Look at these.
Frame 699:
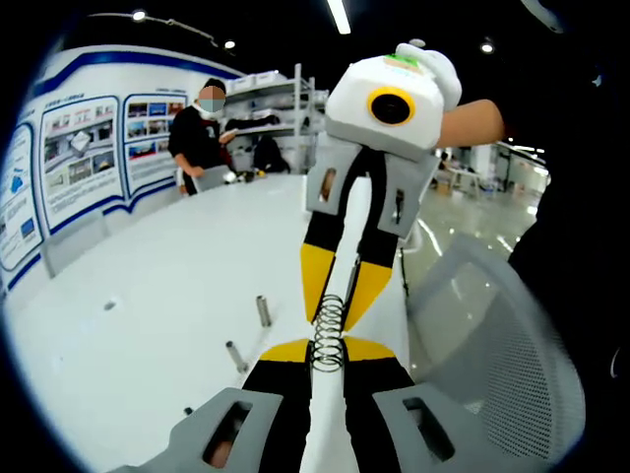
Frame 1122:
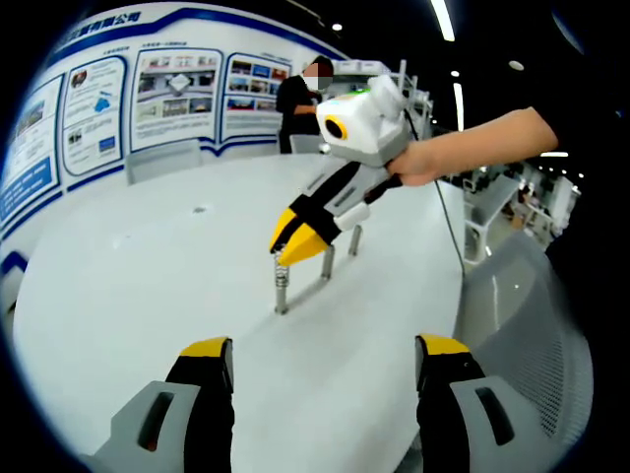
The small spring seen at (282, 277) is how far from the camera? about 22.6 centimeters
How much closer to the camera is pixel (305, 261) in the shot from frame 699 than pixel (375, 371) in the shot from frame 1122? 7.1 centimeters
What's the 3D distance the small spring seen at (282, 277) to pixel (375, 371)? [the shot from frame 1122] about 15.3 centimeters
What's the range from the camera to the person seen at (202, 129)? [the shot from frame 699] about 124.2 centimeters
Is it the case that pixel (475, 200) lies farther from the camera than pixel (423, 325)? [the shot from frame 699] yes
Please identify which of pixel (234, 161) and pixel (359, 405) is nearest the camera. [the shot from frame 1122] pixel (359, 405)
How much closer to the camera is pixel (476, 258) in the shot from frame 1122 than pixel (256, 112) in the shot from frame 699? 119.1 centimeters
